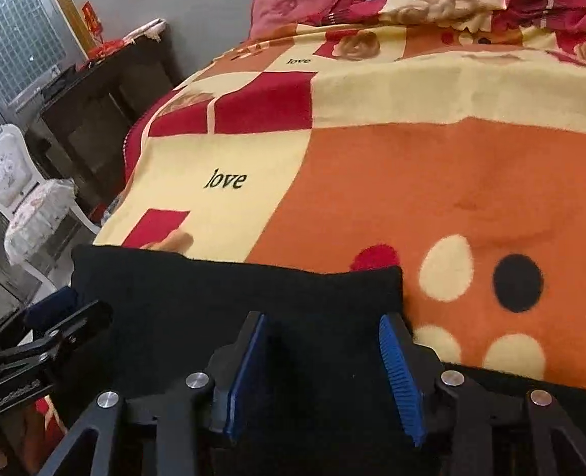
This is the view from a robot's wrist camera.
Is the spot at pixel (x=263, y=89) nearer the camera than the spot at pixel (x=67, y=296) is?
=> Nope.
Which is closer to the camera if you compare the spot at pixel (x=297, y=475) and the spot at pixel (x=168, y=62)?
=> spot at pixel (x=297, y=475)
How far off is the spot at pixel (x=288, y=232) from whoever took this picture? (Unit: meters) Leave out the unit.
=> 0.208
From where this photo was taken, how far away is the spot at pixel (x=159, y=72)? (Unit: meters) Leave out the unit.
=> 1.675
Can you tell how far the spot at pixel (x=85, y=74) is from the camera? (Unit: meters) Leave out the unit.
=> 1.208
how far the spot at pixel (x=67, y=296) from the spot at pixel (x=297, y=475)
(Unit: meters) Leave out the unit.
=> 0.240
